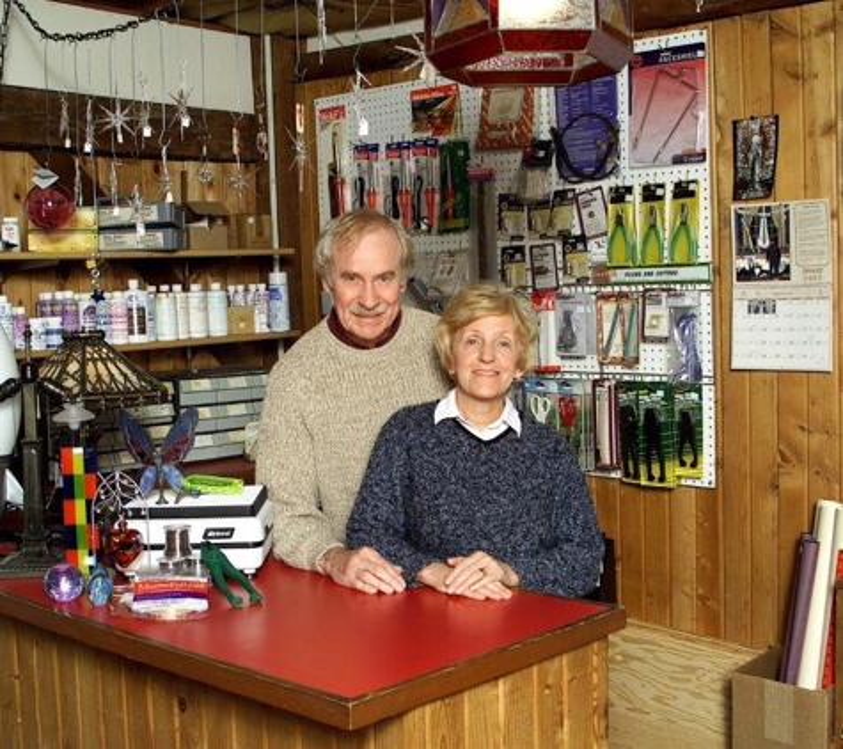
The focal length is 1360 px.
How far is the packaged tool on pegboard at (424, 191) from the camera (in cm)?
476.2
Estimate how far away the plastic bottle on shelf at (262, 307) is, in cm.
503.1
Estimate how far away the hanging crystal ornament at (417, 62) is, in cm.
253.3
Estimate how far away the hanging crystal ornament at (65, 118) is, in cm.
441.8
